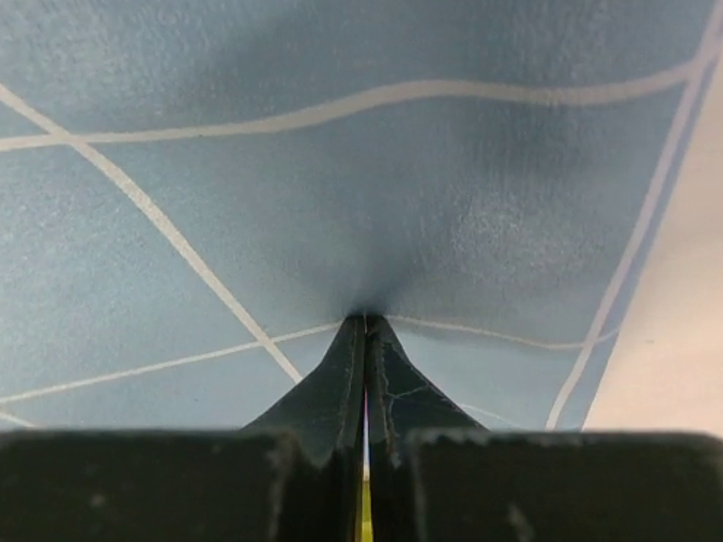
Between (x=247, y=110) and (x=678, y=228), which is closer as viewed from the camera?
(x=247, y=110)

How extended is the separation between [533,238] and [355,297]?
44mm

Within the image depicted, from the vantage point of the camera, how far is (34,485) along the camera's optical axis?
3.3 centimetres

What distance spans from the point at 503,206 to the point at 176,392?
11.6 centimetres

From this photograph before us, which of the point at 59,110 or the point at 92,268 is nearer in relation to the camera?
the point at 59,110

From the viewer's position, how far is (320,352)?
16.2 cm

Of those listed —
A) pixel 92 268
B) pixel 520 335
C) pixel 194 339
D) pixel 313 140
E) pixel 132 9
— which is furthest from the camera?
pixel 520 335

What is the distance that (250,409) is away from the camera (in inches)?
7.59

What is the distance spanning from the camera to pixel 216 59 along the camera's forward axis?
8.1 cm

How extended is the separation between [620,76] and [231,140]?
6.3 centimetres

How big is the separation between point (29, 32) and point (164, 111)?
20mm

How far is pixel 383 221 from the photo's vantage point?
4.47 inches

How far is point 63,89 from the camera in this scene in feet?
0.271

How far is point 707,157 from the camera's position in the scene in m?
0.109

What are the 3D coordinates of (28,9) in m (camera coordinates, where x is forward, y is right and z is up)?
(0.073, -0.043, 0.033)

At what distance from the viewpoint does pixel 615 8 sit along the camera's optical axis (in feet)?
0.256

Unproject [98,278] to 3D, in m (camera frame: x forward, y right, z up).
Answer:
(0.121, -0.056, -0.002)

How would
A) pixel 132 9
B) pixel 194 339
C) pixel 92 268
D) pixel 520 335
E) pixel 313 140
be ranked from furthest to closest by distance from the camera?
1. pixel 520 335
2. pixel 194 339
3. pixel 92 268
4. pixel 313 140
5. pixel 132 9

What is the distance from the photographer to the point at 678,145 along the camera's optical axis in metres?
0.105

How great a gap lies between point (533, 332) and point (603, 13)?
0.106m

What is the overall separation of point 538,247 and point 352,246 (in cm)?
4.3

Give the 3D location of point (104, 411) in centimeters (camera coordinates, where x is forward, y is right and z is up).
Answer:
(18.1, -8.1, -4.4)

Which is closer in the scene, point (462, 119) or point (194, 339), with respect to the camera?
point (462, 119)
